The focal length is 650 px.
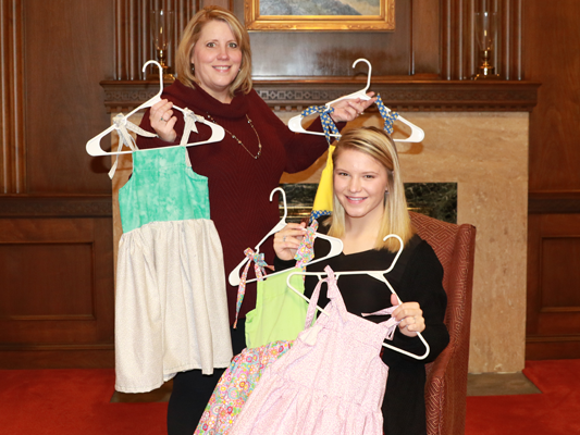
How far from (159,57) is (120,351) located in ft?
7.15

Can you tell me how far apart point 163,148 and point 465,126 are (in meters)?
2.22

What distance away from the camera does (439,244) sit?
2195 mm

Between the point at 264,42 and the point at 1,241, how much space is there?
196cm

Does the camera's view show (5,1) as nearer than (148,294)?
No

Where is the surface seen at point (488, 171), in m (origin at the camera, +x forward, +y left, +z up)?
(3.68, -1.13, 0.26)

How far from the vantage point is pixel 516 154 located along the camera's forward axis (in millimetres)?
3671

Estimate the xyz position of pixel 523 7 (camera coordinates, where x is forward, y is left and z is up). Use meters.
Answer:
(3.79, -1.37, 1.23)

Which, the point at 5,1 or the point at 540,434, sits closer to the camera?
the point at 540,434

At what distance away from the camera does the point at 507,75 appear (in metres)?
3.80

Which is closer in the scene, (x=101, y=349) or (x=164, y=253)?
(x=164, y=253)

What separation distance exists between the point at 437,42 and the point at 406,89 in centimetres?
45

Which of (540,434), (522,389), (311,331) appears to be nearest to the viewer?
(311,331)

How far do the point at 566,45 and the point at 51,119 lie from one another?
10.1ft

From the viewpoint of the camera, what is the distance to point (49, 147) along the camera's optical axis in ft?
12.6

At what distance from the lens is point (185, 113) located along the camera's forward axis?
1.94 metres

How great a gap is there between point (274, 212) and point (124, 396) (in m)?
1.80

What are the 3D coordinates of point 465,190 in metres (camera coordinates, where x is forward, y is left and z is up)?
(3.68, -1.00, 0.15)

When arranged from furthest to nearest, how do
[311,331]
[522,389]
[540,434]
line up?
[522,389]
[540,434]
[311,331]

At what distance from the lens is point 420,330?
1.70 m

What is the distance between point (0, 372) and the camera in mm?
3800

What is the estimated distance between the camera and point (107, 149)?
12.3 ft

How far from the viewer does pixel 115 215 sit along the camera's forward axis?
11.8 ft
